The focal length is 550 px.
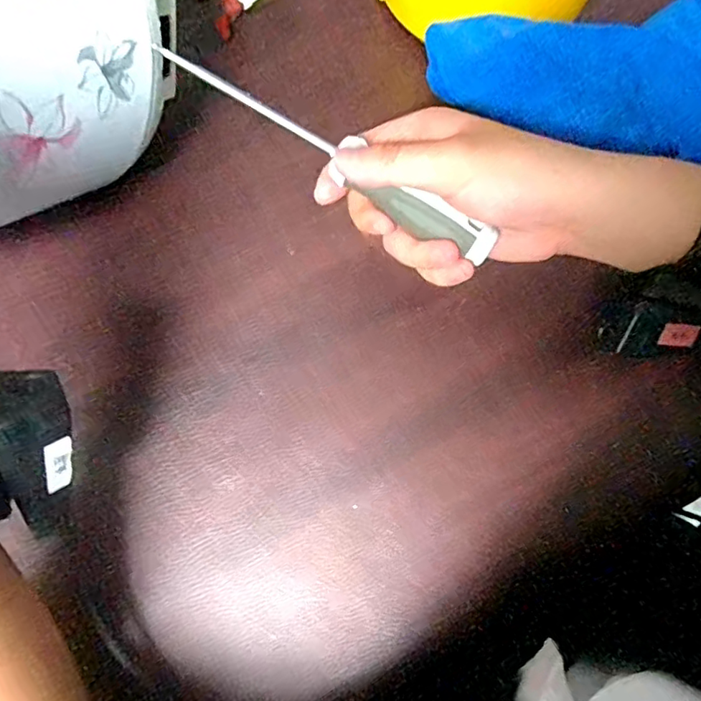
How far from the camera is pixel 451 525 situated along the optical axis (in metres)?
0.323

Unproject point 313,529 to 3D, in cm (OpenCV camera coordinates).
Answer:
(-2.2, 10.7, 32.3)

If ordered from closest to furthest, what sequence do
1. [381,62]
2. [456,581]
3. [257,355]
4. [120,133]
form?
[120,133] → [456,581] → [257,355] → [381,62]

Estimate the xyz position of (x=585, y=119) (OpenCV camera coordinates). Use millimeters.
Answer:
(138, -135, 322)

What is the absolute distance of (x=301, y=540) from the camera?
32.2 cm

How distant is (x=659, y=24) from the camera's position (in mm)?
325

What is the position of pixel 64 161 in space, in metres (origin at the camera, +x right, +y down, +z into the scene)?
(-0.134, -0.089, 0.268)

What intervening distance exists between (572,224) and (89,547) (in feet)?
0.979

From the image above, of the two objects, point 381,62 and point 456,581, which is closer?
point 456,581

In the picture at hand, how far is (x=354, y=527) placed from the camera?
0.323 m

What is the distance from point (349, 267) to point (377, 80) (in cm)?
14.2

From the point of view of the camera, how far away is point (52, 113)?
0.808ft

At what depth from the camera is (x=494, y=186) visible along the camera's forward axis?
0.244 m

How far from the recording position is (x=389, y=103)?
388mm

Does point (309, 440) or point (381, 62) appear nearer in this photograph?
point (309, 440)

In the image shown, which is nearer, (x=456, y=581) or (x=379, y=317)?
(x=456, y=581)

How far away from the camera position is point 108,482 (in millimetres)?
318

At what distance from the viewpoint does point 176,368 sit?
0.346 m

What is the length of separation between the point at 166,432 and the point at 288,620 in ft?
0.433

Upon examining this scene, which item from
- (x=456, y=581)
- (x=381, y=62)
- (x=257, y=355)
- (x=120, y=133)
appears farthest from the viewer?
(x=381, y=62)

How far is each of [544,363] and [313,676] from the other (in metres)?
0.227

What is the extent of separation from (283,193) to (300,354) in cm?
11.1

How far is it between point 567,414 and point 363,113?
0.808ft
